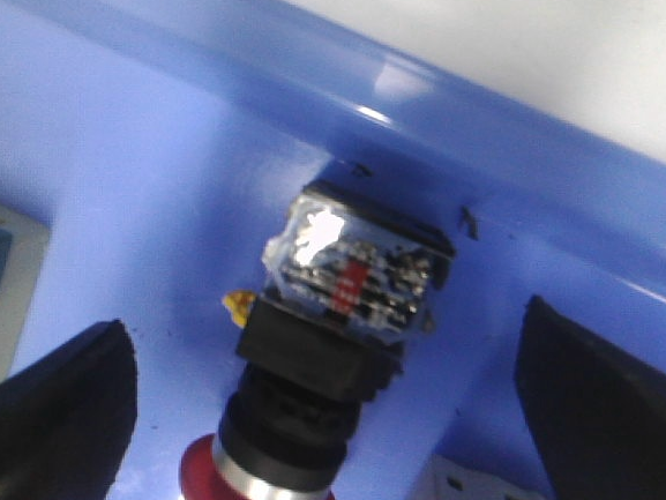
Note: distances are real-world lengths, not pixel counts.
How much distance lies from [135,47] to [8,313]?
76 mm

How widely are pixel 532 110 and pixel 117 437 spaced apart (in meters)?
0.09

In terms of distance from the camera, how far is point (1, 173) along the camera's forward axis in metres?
0.15

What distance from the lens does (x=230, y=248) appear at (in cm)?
14.6

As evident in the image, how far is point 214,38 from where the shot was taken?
109mm

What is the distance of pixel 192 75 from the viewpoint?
134mm

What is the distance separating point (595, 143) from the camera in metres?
0.10

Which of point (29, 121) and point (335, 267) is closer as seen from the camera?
point (335, 267)

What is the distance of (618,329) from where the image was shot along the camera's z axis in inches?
5.45

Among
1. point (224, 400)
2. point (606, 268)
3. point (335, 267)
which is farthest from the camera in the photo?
point (224, 400)

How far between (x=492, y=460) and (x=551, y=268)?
0.170 ft

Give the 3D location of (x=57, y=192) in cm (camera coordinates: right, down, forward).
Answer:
(-7.3, -1.5, 14.9)

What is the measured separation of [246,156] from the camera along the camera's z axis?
141 mm

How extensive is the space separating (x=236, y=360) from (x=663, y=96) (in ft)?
0.40

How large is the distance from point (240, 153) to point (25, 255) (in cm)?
6.1

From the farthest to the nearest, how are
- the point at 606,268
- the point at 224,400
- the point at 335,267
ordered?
the point at 224,400 → the point at 606,268 → the point at 335,267

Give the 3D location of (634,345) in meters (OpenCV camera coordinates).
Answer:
(0.072, 0.023, 0.139)

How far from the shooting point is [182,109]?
0.460ft

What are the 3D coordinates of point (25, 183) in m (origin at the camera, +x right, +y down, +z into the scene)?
(-0.082, -0.018, 0.150)

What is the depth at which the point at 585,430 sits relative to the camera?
0.09m

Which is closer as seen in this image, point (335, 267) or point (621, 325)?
point (335, 267)

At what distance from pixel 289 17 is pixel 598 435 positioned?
8.9cm
